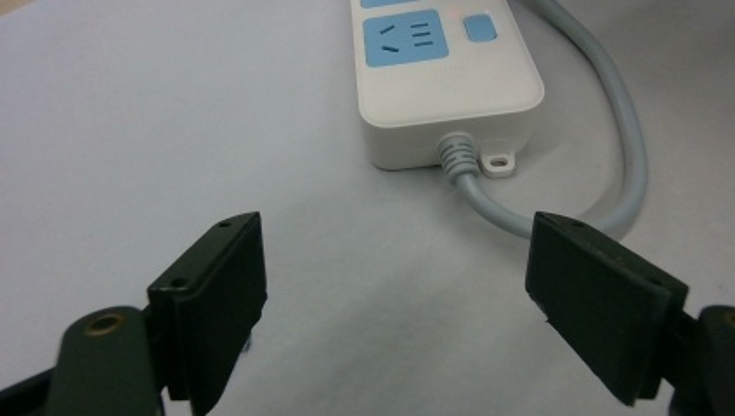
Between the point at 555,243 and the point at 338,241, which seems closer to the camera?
the point at 555,243

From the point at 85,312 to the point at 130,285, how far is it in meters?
0.02

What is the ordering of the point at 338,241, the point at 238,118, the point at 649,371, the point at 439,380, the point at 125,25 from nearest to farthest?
the point at 649,371 < the point at 439,380 < the point at 338,241 < the point at 238,118 < the point at 125,25

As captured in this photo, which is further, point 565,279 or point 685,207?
point 685,207

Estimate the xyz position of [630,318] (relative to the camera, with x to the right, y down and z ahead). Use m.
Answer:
(0.046, 0.019, 0.066)

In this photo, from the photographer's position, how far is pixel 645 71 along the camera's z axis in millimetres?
175

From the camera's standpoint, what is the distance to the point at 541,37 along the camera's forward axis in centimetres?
19.5

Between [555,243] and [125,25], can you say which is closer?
[555,243]

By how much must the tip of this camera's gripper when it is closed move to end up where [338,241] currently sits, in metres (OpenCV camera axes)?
(-0.021, 0.006, 0.037)

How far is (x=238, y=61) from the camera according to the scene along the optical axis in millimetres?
216

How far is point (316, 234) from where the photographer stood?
0.15 meters

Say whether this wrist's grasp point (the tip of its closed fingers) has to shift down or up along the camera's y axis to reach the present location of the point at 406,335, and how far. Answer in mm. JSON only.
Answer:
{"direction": "down", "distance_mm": 36}

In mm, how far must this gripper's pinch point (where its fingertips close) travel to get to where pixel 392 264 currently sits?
33

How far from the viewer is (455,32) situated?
0.16m

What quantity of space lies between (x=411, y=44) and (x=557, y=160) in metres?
0.08

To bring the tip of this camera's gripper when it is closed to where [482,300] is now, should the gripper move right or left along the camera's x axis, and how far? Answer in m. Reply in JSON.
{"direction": "right", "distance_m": 0.031}

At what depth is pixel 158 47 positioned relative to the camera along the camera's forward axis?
0.23 metres

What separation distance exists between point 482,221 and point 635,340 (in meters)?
0.09

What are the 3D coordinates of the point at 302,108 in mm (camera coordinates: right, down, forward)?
(-33, -51, 191)

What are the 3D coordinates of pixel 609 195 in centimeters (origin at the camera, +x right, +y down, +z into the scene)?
(9.5, -0.5, 14.6)

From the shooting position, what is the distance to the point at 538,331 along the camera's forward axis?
0.409ft

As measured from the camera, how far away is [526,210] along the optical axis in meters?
0.15

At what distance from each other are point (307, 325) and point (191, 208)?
0.256 feet

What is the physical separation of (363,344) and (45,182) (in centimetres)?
17.9

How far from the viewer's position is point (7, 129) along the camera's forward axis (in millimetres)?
210

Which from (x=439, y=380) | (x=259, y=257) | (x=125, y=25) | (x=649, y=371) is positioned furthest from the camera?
(x=125, y=25)

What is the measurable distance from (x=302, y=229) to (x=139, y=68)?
160mm
